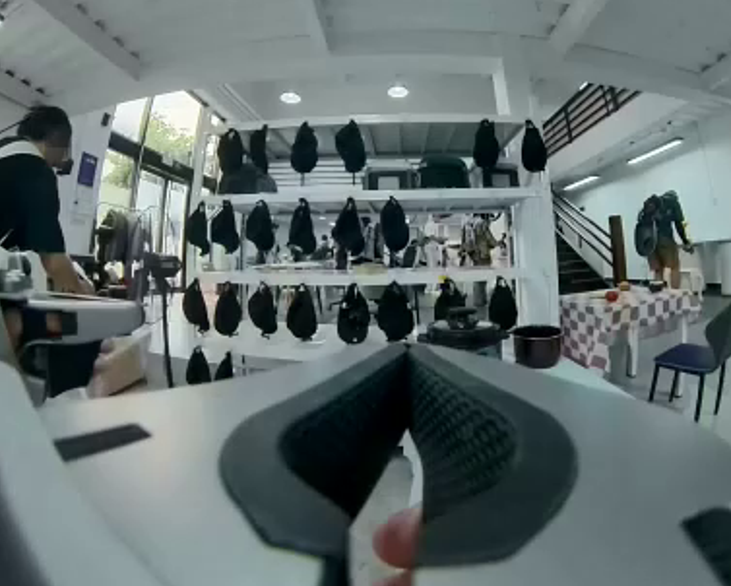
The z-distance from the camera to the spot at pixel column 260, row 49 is 6 feet.
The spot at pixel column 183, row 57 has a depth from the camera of 7 feet.
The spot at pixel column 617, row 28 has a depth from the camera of 4 feet.
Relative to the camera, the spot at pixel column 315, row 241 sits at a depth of 5 feet.
